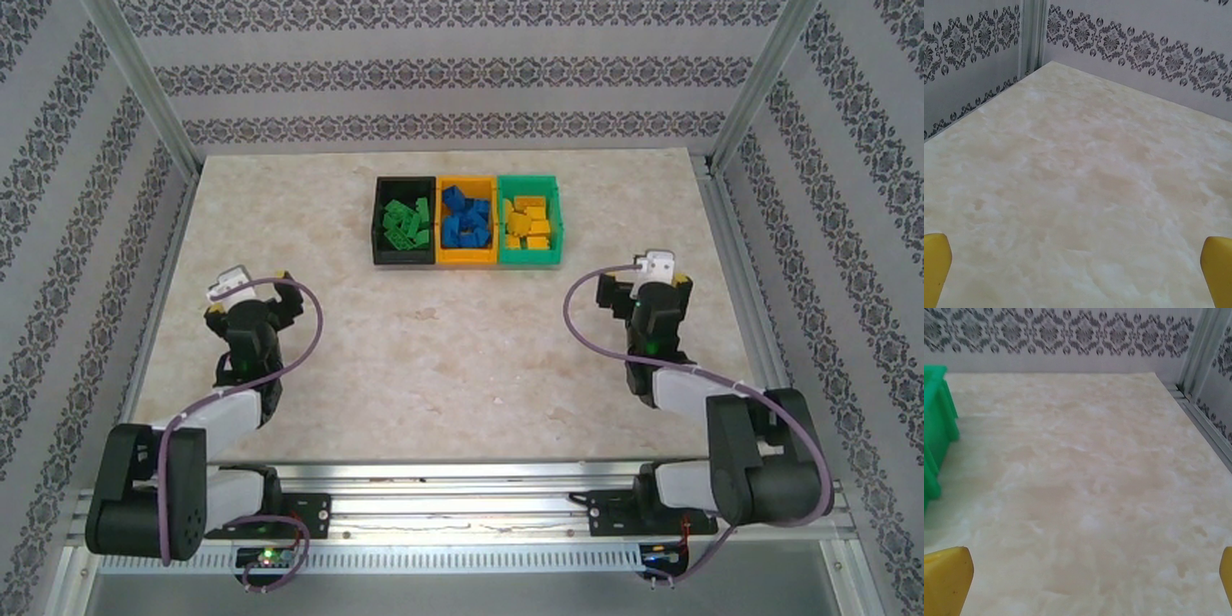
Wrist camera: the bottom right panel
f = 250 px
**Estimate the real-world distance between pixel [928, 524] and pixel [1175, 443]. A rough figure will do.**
approx. 30cm

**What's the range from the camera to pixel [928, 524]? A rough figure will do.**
approx. 23cm

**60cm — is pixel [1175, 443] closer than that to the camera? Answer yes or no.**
yes

